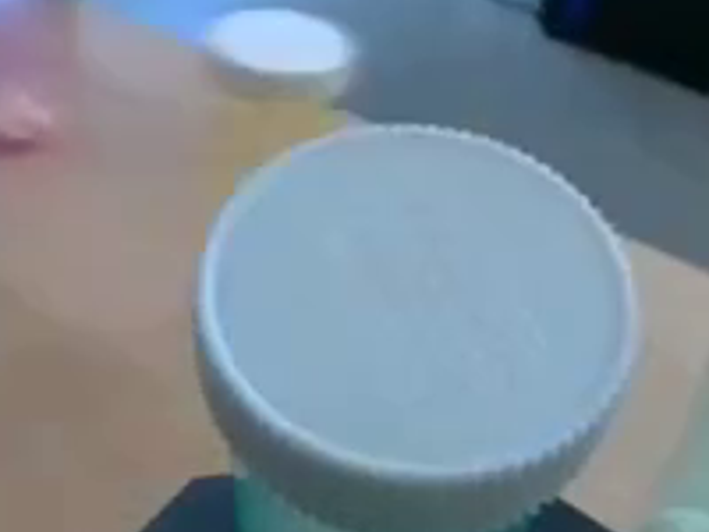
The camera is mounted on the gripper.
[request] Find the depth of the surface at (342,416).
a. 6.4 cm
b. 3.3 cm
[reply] a
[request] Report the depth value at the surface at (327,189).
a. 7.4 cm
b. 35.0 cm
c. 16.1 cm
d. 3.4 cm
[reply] a
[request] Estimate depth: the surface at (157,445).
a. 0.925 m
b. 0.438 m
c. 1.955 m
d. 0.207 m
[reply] d
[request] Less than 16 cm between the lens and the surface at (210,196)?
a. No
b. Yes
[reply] a
